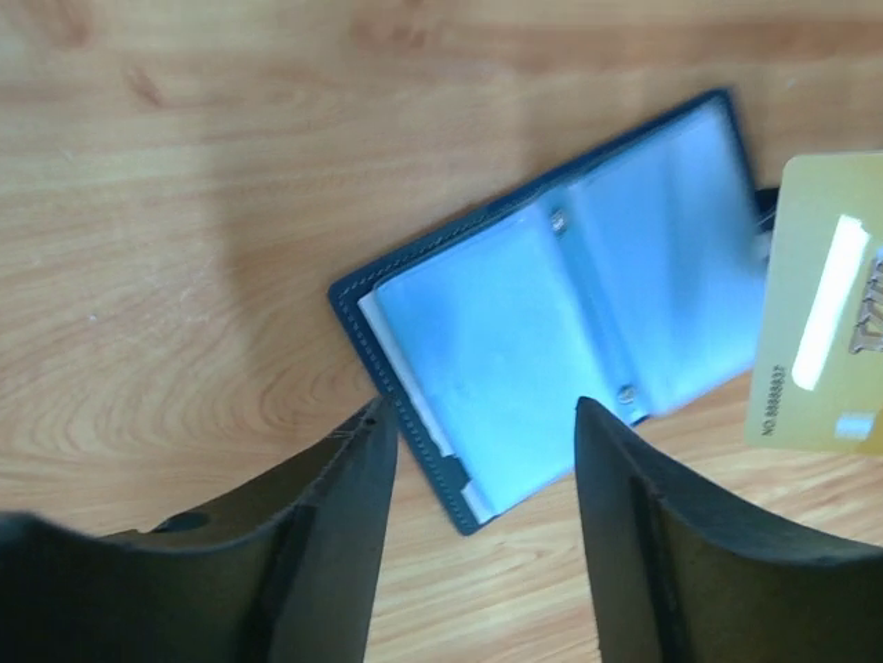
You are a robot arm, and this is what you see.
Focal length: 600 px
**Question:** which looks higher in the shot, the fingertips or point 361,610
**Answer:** The fingertips

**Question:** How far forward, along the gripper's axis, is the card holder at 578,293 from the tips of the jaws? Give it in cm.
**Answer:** 6.0 centimetres

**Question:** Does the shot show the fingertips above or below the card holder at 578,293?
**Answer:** Below

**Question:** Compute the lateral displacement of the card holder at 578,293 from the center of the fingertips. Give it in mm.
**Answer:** Right 32 millimetres

